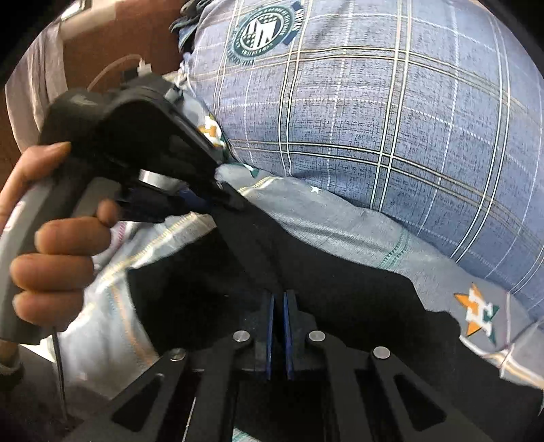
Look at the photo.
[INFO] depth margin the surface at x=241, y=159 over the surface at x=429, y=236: 0.15 m
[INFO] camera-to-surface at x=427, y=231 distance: 0.23 m
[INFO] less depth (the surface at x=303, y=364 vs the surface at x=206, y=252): The surface at x=303, y=364
